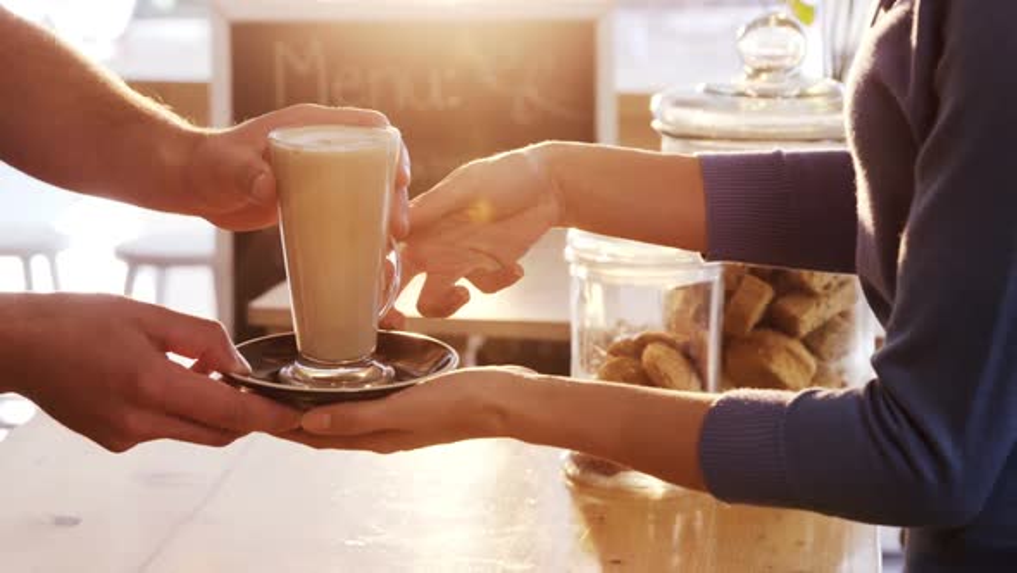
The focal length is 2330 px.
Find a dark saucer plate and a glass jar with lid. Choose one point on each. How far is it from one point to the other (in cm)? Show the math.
Dark saucer plate: pixel (388, 352), depth ≈ 143.7 cm
Glass jar with lid: pixel (755, 295), depth ≈ 161.4 cm
Difference in the image plane ≈ 24.8 cm
Depth difference = 161.4 − 143.7 = 17.7 cm
Straight-line distance = √(difference in the image plane² + depth difference²) = √(24.8² + 17.7²) = 30.5 cm
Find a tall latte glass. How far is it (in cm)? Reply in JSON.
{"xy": [335, 247], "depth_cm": 135.4}
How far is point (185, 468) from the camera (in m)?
1.537
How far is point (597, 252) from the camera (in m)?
1.610
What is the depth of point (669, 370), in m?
1.531
